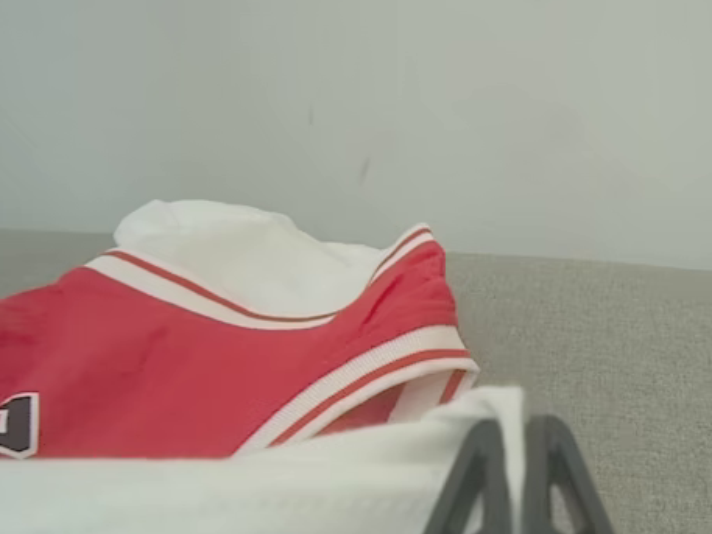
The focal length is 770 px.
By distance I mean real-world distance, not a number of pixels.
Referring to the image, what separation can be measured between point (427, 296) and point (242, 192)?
0.361 meters

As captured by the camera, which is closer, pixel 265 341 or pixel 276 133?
pixel 265 341

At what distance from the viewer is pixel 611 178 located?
0.534 metres

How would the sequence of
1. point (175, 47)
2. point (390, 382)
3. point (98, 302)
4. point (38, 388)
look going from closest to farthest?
1. point (390, 382)
2. point (38, 388)
3. point (98, 302)
4. point (175, 47)

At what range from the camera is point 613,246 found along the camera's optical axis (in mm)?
549

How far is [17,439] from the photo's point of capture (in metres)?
0.258

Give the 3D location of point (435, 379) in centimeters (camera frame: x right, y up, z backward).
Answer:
(2.5, -3.5, -24.7)

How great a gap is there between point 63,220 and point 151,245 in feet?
1.136

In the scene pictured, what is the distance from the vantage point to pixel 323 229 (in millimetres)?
613

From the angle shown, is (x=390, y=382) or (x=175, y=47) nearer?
(x=390, y=382)

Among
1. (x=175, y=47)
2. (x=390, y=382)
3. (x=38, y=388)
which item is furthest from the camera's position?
(x=175, y=47)

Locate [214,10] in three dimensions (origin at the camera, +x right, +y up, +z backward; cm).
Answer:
(-8.6, 16.4, -57.8)

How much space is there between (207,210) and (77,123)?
0.963 feet

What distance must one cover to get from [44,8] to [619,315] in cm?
46.1

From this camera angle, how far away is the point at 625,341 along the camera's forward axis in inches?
12.06

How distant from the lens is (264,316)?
0.322m

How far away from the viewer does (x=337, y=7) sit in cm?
55.4

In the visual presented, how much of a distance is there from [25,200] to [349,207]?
0.250m

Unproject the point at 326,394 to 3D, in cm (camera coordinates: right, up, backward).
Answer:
(-0.9, -4.0, -24.8)

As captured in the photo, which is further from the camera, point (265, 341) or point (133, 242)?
point (133, 242)

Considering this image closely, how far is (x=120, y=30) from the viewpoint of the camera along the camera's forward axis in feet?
1.975

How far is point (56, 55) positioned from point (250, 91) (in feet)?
0.442

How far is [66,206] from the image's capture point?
0.664 meters
